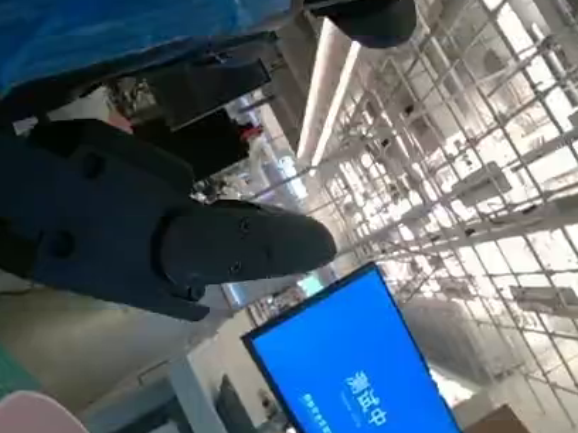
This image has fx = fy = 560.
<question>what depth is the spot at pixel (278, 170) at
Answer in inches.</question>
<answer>226.0 in</answer>
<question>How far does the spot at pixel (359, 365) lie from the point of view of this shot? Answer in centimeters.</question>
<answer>119.0 cm</answer>
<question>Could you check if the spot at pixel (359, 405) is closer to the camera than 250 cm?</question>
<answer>yes</answer>
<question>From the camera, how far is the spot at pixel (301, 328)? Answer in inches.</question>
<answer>45.9 in</answer>
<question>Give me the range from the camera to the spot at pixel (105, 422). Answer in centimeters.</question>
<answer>109.3 cm</answer>
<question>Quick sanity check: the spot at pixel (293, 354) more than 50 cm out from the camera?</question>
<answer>yes</answer>
